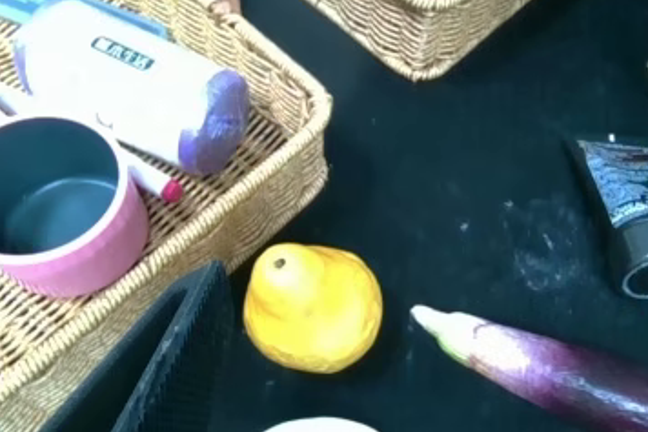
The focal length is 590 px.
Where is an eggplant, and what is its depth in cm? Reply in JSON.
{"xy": [599, 390], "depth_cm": 31.1}
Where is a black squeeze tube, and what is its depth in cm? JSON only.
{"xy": [623, 174], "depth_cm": 38.1}
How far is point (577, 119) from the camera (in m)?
0.429
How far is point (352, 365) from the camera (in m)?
0.337
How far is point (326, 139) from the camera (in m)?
0.396
